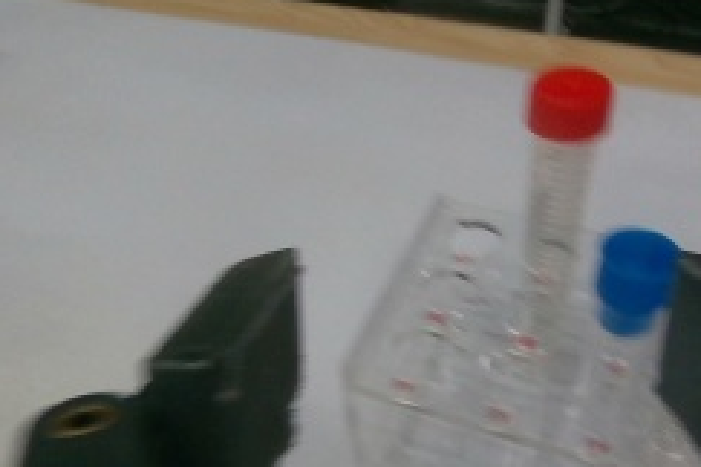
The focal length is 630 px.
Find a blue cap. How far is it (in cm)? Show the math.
Pixel: (638, 255)
Edge pixels: (632, 331), (642, 228)
Size in pixels = √((642 − 632)² + (331 − 228)²) = 103 px
Physical size ≈ 2.2 cm
Distance from the camera = focal length × physical size / size in pixels = 630 × 2.2 / 103 = 13.5 cm
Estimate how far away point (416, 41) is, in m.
0.489
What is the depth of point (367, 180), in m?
0.334
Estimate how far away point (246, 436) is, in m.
0.069
